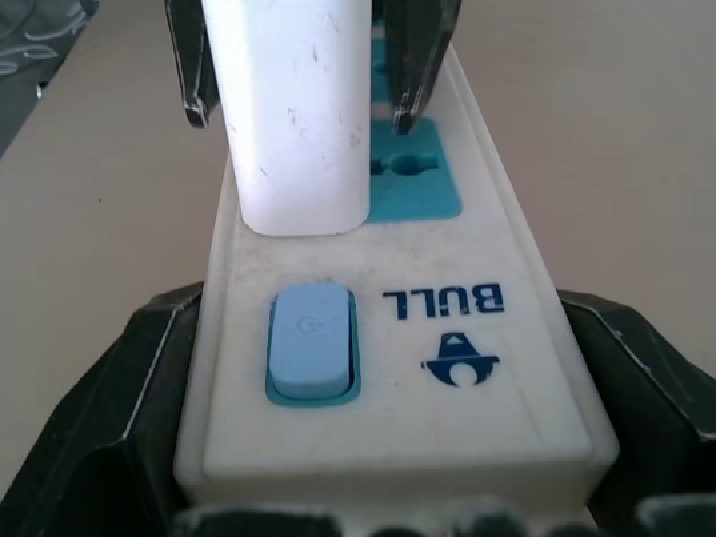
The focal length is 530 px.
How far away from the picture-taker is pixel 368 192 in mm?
93

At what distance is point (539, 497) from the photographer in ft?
0.24

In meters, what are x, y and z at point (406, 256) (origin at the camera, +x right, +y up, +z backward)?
(0.008, 0.002, -0.088)

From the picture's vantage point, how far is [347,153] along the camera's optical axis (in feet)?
0.28

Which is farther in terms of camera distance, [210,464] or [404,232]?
[404,232]

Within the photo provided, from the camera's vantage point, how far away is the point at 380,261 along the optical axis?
8.8 centimetres

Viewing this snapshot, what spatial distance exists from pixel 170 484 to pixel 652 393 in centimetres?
5.9

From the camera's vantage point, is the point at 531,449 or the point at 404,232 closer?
the point at 531,449

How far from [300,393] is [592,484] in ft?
0.13

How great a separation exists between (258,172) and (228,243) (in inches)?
0.59

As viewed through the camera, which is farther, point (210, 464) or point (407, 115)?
point (407, 115)

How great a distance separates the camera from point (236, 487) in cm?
6.6

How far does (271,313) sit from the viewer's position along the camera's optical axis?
8.0 cm

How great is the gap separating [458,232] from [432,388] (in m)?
0.03

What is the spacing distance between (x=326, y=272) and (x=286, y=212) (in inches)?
0.49

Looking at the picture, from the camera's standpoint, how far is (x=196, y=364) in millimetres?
75

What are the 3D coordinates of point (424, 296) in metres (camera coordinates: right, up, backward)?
(0.010, -0.004, -0.084)

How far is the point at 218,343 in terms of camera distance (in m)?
0.08

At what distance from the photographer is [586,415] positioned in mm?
70

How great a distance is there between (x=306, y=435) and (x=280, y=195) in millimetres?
39

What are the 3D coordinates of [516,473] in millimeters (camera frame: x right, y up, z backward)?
(20, -26, -68)
